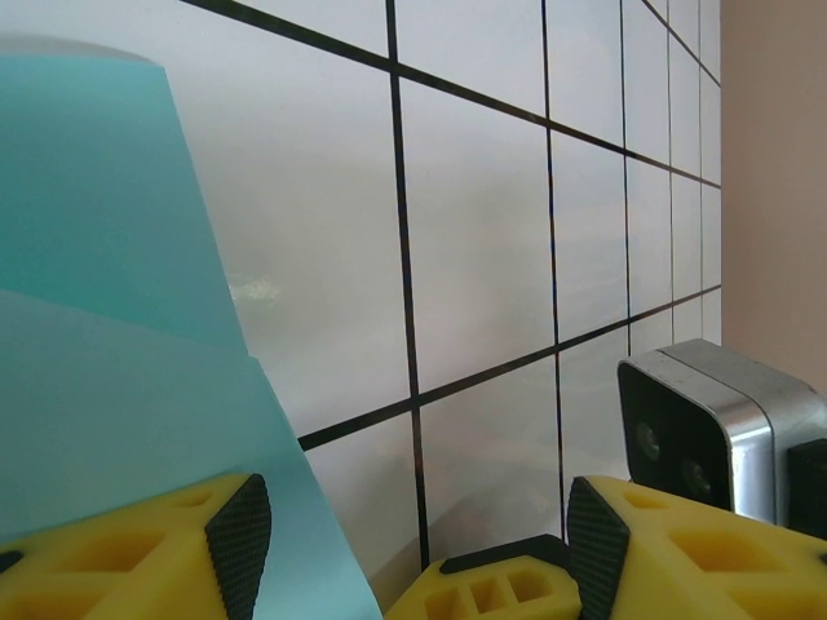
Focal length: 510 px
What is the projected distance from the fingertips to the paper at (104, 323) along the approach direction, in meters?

It's 0.013 m.

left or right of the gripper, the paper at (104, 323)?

Confirmed: left.

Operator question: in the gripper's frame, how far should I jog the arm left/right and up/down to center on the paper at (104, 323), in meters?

Go 0.057 m left and 0.030 m up.

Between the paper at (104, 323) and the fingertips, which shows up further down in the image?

In the image, the fingertips appear further down.

